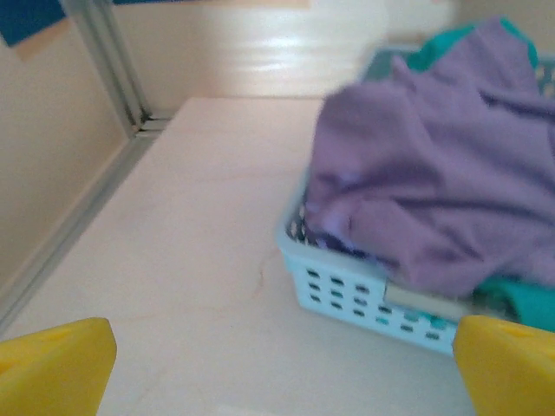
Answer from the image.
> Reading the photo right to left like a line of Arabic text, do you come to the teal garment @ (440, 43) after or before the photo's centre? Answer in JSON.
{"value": "before"}
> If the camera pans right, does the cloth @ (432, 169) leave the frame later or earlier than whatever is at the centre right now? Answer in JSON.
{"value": "later"}
